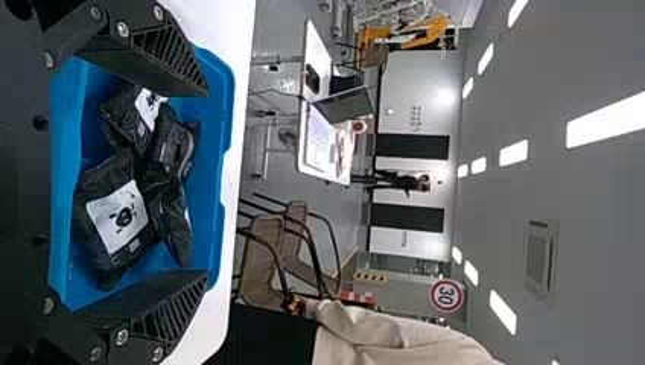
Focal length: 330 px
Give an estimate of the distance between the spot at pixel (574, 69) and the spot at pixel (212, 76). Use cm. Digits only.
410
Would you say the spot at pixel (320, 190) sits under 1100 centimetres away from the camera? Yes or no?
yes
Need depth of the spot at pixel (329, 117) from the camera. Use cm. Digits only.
152
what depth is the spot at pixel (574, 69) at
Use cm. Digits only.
337
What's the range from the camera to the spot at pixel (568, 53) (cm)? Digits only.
354
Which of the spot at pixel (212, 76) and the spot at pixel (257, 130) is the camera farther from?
spot at pixel (257, 130)
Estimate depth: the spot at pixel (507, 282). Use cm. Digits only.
484
